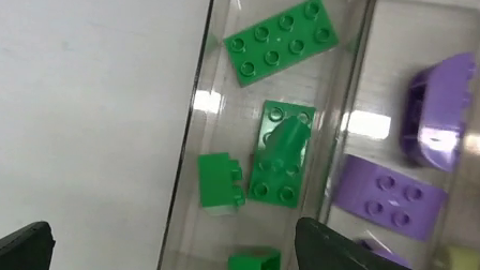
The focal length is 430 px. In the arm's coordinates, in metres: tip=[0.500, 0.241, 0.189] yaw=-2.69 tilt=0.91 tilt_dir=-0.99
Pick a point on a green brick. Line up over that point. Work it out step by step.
Green brick: at (300, 32)
Going straight down, the gripper lands at: (211, 210)
Error right in the picture ≈ 0.056 m
Error up in the picture ≈ 0.112 m
Picture right, in the arm's axes = (cos(yaw), sin(yaw)) = (cos(-2.69), sin(-2.69)) = (-0.900, -0.436)
Picture up, in the arm's axes = (-sin(yaw), cos(yaw)) = (0.436, -0.900)
Move = error right × picture right + error up × picture up = 0.056 × (-0.900, -0.436) + 0.112 × (0.436, -0.900) = (-0.002, -0.125) m
Target = tip + move = (0.500, 0.241) + (-0.002, -0.125) = (0.498, 0.116) m
Length of the move = √((-0.002)² + (-0.125)²) = 0.125 m
Lined up before the move (within 0.02 m)? 0.125 ≥ 0.02, so no
